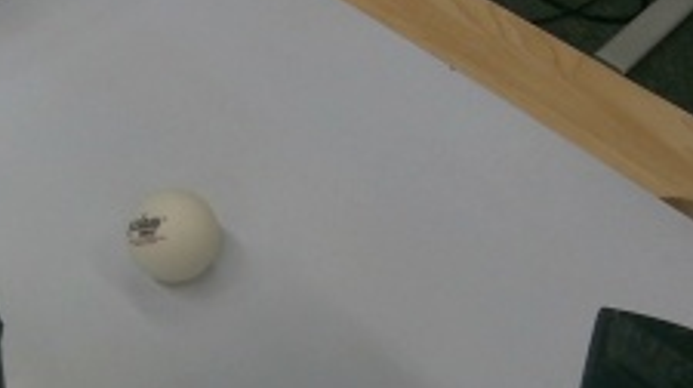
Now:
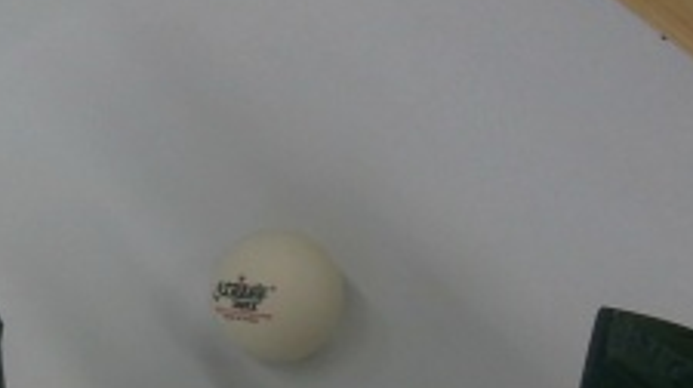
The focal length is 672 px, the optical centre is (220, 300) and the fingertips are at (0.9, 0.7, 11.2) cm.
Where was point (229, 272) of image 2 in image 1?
[137, 213]
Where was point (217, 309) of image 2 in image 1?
[129, 241]
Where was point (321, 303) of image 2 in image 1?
[202, 235]
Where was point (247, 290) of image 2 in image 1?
[147, 222]
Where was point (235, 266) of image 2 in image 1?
[141, 211]
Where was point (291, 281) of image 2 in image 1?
[179, 219]
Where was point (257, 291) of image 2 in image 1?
[154, 222]
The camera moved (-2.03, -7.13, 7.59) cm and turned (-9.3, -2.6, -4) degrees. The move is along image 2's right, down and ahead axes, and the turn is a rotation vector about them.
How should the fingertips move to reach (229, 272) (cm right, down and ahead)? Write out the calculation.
Same point in image 1: (137, 213)
Lens distortion: small
With the camera's turn undone = (137, 213) rotated by (9.3, 2.6, 4) degrees = (176, 95)
Shift in y = 95 - 272 = -177 px
Pixels from centre = 95 - 300 = -205 px
Depth = (focal length * move down - pixels from centre * move ahead) / shift = (672 * (-7.13) - (-205) * 7.59) / (-177) = (-4791.36 - (-1555.95)) / (-177) = -3235.41 / (-177) = 18.3 cm
Right of the camera = (x - centre x) * depth / focal length = (229 - 220) * 18.3 / 672 = 0.2 cm
Down from the camera = (y - centre y) * depth / focal length = (272 - 300) * 18.3 / 672 = -0.8 cm
From the fingertips = (right, down, depth) - fingertips = (0.2, -0.8, 18.3) - (0.9, 0.7, 11.2) = (-0.7, -1.5, 7.1) cm
Would the fingertips close on that exact spot? no
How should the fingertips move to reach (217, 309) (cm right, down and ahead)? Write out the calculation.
Same point in image 1: (129, 241)
Lens distortion: small
With the camera's turn undone = (129, 241) rotated by (9.3, 2.6, 4) degrees = (166, 124)
Shift in y = 124 - 309 = -185 px
Pixels from centre = 124 - 300 = -176 px
Depth = (focal length * move down - pixels from centre * move ahead) / shift = (672 * (-7.13) - (-176) * 7.59) / (-185) = (-4791.36 - (-1335.84)) / (-185) = -3455.52 / (-185) = 18.7 cm
Right of the camera = (x - centre x) * depth / focal length = (217 - 220) * 18.7 / 672 = -0.1 cm
Down from the camera = (y - centre y) * depth / focal length = (309 - 300) * 18.7 / 672 = 0.3 cm
From the fingertips = (right, down, depth) - fingertips = (-0.1, 0.3, 18.7) - (0.9, 0.7, 11.2) = (-1.0, -0.4, 7.5) cm
Would the fingertips close on that exact spot? no
